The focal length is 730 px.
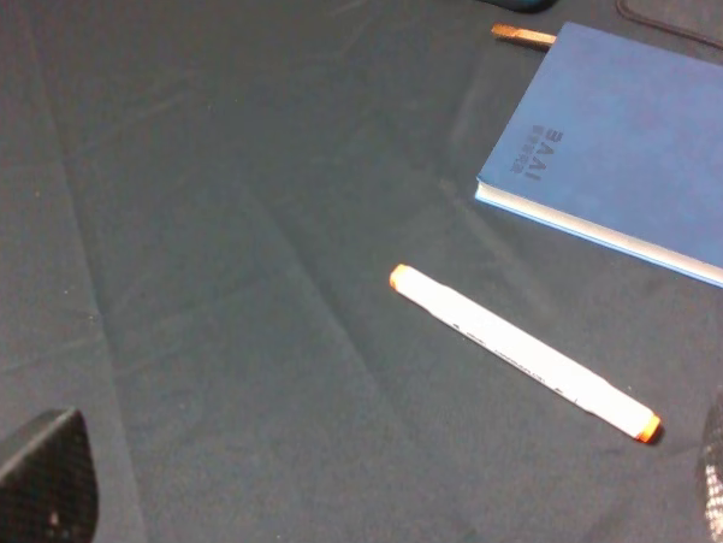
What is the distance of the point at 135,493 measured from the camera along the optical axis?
0.11 m

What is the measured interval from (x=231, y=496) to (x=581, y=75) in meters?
0.34

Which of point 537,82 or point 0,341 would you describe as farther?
point 537,82

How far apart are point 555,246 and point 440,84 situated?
0.504 feet

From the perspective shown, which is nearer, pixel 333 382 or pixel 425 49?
pixel 333 382

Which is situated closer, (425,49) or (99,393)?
(99,393)

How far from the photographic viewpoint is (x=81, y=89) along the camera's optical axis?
1.736 feet

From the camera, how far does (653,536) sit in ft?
0.36

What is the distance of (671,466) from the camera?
0.10m

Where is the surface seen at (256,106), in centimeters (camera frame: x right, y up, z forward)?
(-7.3, 11.5, 50.9)

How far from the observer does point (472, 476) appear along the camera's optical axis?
35.1cm

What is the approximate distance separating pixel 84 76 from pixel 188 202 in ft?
0.51

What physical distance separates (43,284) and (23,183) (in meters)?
0.09

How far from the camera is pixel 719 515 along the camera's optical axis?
0.09 meters

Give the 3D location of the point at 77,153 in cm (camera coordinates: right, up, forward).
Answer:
(-18.9, 7.9, 49.2)

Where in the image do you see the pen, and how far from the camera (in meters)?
[522, 355], 0.380 meters

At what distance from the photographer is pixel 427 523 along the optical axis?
0.34 meters

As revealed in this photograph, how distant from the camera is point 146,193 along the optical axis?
0.47m
